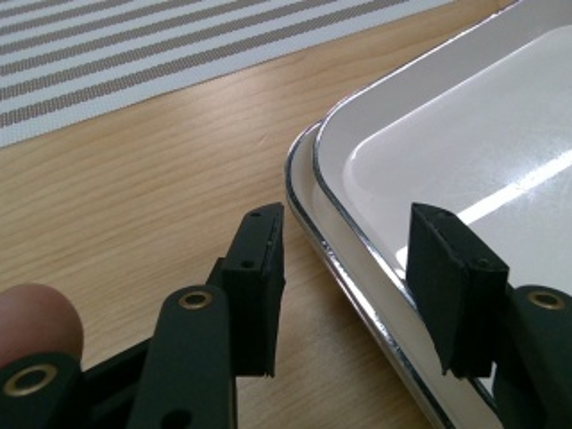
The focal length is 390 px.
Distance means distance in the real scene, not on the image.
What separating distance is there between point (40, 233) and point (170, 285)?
60 mm

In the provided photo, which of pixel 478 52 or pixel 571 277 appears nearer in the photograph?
pixel 571 277

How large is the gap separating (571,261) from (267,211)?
0.112 metres

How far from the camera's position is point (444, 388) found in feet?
0.288

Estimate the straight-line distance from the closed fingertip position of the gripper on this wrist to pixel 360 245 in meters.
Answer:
0.005

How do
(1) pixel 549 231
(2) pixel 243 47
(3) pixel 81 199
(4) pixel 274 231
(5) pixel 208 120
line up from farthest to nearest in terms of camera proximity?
1. (2) pixel 243 47
2. (5) pixel 208 120
3. (3) pixel 81 199
4. (1) pixel 549 231
5. (4) pixel 274 231

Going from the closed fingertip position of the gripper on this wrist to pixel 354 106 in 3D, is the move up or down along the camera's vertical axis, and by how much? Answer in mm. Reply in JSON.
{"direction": "up", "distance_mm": 50}

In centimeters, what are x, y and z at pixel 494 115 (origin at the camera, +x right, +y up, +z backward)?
(9.4, 4.5, -16.8)

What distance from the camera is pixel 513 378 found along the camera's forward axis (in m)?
0.063

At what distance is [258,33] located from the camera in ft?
0.742

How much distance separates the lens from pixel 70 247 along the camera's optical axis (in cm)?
15.0

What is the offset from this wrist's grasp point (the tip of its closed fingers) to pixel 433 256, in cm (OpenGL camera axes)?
(1.4, -0.3, 3.1)

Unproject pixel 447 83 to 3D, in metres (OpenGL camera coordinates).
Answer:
(0.076, 0.062, -0.176)

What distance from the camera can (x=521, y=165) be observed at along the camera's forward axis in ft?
0.498

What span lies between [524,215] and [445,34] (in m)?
0.132

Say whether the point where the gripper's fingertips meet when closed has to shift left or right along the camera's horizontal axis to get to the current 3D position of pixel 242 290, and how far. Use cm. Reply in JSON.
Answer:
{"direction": "left", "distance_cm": 2.6}

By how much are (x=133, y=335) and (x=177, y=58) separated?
0.153 m

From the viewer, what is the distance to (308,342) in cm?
12.3

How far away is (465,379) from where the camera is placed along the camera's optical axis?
8.2 centimetres

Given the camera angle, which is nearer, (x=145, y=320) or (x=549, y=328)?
(x=549, y=328)

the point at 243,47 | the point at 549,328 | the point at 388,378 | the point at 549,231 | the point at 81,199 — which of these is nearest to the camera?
the point at 549,328

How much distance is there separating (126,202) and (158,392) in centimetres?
12.3

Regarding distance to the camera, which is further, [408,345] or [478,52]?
[478,52]

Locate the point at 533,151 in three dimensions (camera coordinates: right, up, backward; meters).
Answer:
(0.105, 0.027, -0.156)

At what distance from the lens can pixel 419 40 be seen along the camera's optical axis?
0.214m

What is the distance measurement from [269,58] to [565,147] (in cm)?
15.1

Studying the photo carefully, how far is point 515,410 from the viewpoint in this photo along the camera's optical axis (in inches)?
2.41
